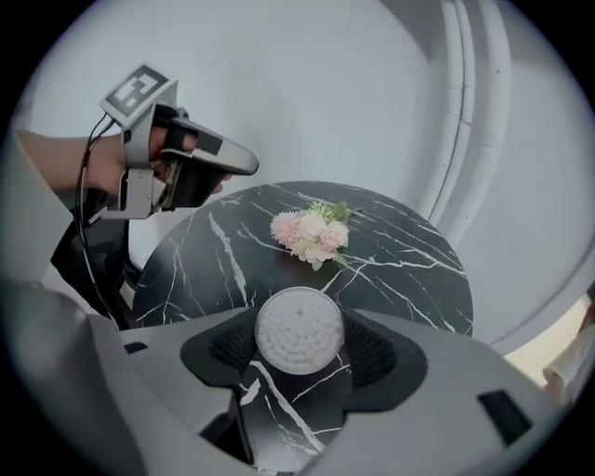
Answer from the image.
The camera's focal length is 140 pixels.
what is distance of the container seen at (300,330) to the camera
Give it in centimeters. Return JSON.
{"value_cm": 8.3}
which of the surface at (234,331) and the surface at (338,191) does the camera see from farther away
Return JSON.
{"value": "surface at (338,191)"}
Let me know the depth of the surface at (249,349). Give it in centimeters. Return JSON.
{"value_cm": 7.5}
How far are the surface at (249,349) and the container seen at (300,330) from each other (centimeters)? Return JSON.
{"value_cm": 3.6}
